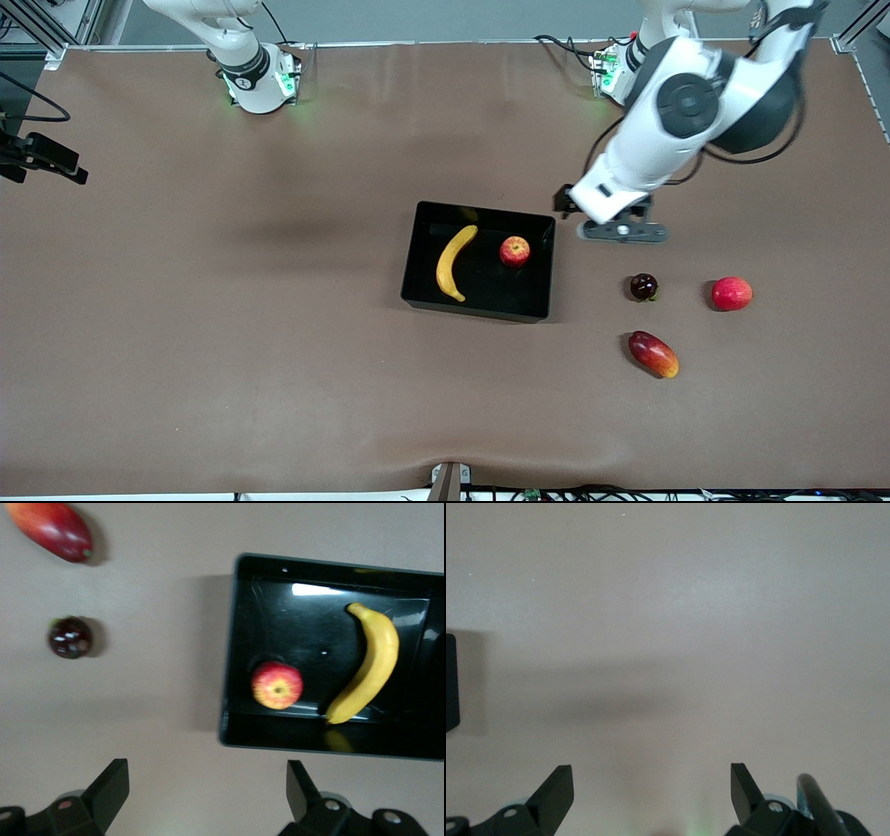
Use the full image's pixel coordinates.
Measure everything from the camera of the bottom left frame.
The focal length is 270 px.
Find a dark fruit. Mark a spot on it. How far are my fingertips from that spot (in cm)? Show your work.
Where the fingertips would meet: pixel (207, 774), depth ≈ 16.4 cm
Dark fruit: pixel (69, 637), depth ≈ 37.2 cm
Ahead = object depth - fingertip depth = 37.2 - 16.4 = 20.8 cm
Right of the fingertips ≈ -20.6 cm
Down from the fingertips ≈ -11.1 cm
Straight-line distance = √(ahead² + right² + down²) = √(20.8² + (-20.6)² + (-11.1)²) = 31.3 cm
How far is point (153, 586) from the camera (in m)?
0.405
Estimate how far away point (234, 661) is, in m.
0.434
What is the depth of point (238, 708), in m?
0.454
